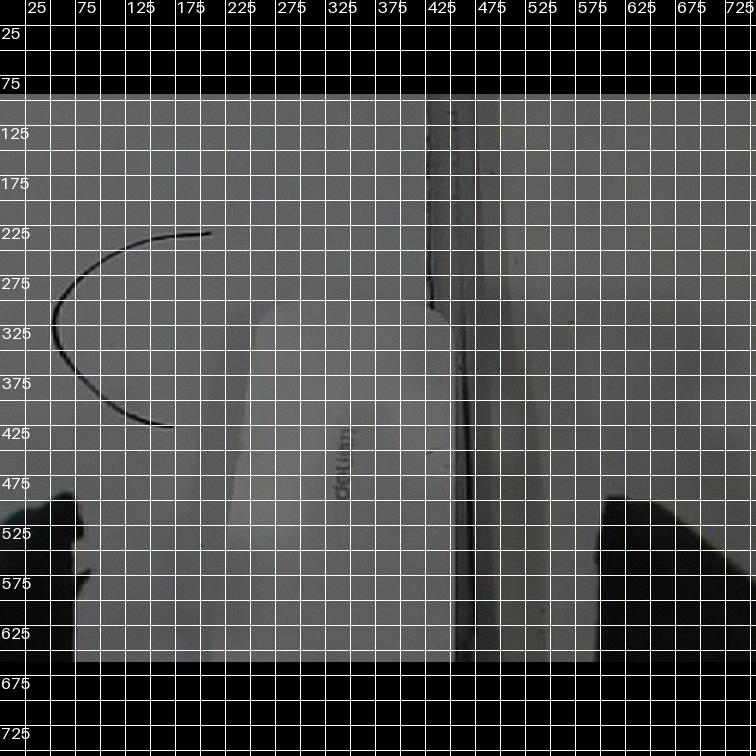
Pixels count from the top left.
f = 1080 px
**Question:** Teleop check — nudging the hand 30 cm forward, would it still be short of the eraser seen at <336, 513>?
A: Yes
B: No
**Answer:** B: No

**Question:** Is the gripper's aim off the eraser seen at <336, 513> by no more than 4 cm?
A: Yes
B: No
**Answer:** B: No

